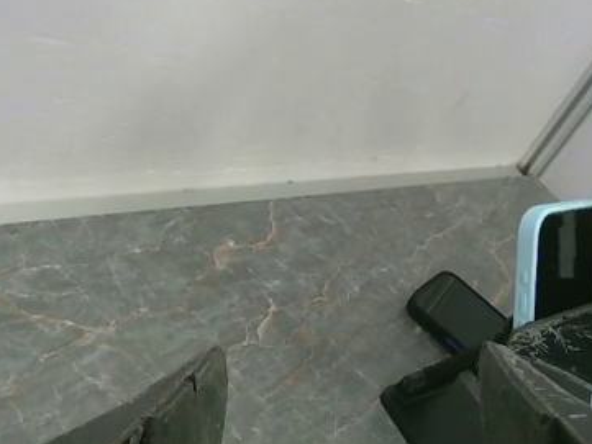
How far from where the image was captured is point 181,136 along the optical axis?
511 mm

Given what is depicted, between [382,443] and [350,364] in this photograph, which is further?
[350,364]

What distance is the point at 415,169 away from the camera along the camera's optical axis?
0.723 meters

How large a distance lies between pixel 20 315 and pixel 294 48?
0.276m

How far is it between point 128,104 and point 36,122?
0.199ft

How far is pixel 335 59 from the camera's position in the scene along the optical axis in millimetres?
540

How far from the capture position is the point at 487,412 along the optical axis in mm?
133

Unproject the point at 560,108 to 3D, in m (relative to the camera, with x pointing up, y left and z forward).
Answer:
(0.145, -0.337, 0.803)

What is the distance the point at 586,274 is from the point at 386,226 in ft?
0.871

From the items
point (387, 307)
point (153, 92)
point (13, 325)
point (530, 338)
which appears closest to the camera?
point (530, 338)

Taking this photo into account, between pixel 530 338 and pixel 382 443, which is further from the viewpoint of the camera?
pixel 382 443

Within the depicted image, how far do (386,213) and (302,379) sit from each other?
235 millimetres

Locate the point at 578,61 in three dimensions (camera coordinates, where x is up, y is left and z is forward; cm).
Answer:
(19.1, -33.4, 74.8)

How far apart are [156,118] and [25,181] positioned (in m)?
0.099

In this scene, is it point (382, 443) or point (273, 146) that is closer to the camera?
point (382, 443)

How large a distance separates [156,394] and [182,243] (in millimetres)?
371

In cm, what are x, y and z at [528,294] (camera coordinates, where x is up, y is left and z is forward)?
(-3.8, -12.2, 32.5)

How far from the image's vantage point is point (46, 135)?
1.467 feet

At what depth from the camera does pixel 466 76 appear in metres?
0.652

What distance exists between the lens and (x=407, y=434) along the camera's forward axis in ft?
1.350

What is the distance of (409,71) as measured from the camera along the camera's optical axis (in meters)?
0.600

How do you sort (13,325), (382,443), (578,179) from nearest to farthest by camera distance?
(13,325)
(382,443)
(578,179)

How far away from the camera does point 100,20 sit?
16.26 inches
